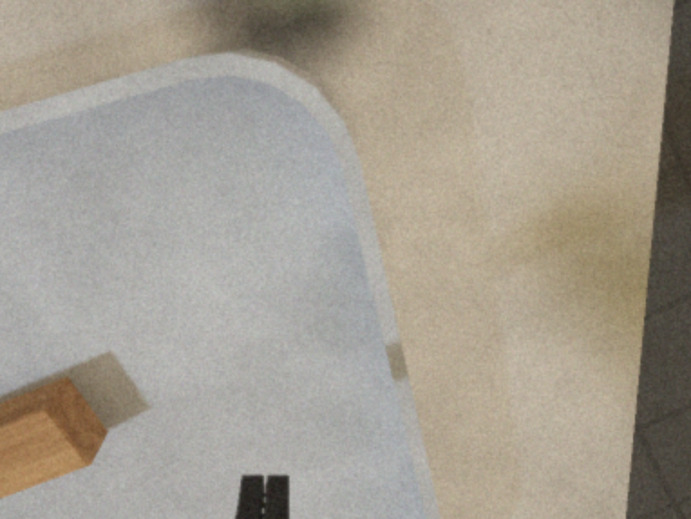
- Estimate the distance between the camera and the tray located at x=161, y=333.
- about 7.5 inches
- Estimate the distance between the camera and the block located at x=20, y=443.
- about 7.1 inches
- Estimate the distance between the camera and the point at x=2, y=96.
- about 6.3 inches
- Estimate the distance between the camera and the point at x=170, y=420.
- about 8.1 inches
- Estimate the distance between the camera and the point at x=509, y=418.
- about 8.5 inches
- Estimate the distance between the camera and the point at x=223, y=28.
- about 6.2 inches
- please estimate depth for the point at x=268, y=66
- about 5.2 inches
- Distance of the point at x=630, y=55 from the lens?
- about 6.6 inches
